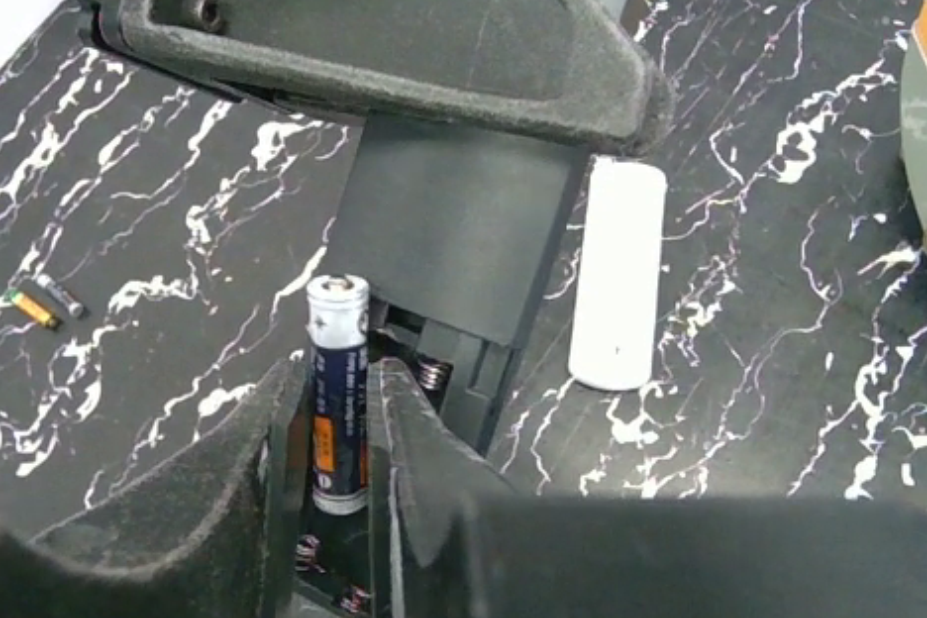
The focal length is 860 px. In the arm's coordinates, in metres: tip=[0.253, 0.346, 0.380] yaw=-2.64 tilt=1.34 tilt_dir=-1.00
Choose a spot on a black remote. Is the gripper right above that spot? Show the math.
Black remote: at (488, 238)
Going straight down, the gripper lands at: (332, 377)
Gap right in the picture ~ 0.030 m
Gap up in the picture ~ 0.015 m
Picture right, in the arm's axes = (cos(yaw), sin(yaw)) = (cos(-2.64), sin(-2.64)) = (-0.877, -0.481)
Picture up, in the arm's axes = (-sin(yaw), cos(yaw)) = (0.481, -0.877)
Move = gap right * picture right + gap up * picture up = 0.030 * (-0.877, -0.481) + 0.015 * (0.481, -0.877) = (-0.019, -0.028) m
New position = tip + move = (0.253, 0.346) + (-0.019, -0.028) = (0.234, 0.318) m
Length of the move = sqrt((-0.019)**2 + (-0.028)**2) = 0.034 m
Lined up (within 0.02 m)? 0.034 >= 0.02, so no
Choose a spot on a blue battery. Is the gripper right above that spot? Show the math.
Blue battery: at (337, 315)
Going straight down, the gripper lands at: (332, 377)
Gap right in the picture ~ 0.006 m
Gap up in the picture ~ 0.002 m
Picture right, in the arm's axes = (cos(yaw), sin(yaw)) = (cos(-2.64), sin(-2.64)) = (-0.877, -0.481)
Picture up, in the arm's axes = (-sin(yaw), cos(yaw)) = (0.481, -0.877)
Move = gap right * picture right + gap up * picture up = 0.006 * (-0.877, -0.481) + 0.002 * (0.481, -0.877) = (-0.004, -0.005) m
New position = tip + move = (0.253, 0.346) + (-0.004, -0.005) = (0.249, 0.341) m
Length of the move = sqrt((-0.004)**2 + (-0.005)**2) = 0.006 m
Lined up (within 0.02 m)? 0.006 < 0.02, so yes
